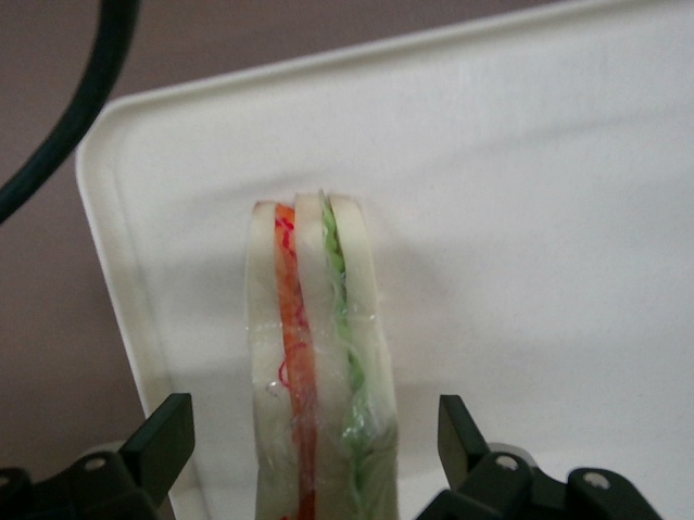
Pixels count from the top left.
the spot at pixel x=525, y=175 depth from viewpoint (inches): 7
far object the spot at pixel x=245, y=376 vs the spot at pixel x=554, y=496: spot at pixel x=245, y=376
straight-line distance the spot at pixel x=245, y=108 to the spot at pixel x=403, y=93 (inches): 3
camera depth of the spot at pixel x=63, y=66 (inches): 8
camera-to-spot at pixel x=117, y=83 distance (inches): 8
